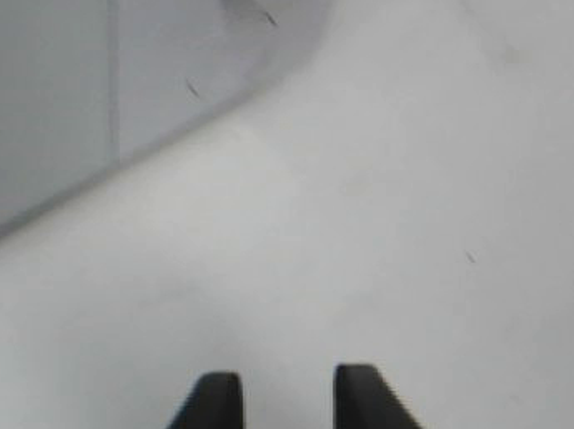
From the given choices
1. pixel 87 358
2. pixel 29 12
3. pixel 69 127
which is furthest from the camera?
pixel 87 358

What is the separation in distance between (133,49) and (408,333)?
0.442ft

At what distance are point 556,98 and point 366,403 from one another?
0.282m

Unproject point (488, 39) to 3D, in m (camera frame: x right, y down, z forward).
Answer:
(0.089, -0.078, 0.366)

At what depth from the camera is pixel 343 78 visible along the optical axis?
343 millimetres

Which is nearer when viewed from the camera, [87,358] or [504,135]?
[87,358]

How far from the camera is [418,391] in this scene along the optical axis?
278 mm

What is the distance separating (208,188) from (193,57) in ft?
0.190

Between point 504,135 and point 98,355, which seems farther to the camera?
point 504,135

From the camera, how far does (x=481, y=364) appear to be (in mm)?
286

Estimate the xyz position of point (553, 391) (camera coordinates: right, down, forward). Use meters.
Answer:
(0.092, 0.061, 0.285)

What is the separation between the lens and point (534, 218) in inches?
12.63

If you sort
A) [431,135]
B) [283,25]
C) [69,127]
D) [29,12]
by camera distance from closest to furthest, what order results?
[29,12]
[69,127]
[283,25]
[431,135]

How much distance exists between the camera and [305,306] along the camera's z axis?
288 mm

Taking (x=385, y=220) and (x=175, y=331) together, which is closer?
(x=175, y=331)

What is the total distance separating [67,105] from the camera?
0.236 metres

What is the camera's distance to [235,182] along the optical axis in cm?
30.9

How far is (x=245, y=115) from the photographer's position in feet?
1.069

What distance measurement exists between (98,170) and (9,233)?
0.125ft

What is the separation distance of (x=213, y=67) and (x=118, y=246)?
0.071 m

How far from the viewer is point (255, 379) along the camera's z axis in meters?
0.272

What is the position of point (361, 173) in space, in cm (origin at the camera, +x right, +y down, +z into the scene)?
(2.9, -1.6, 32.0)

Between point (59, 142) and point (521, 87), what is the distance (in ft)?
0.666
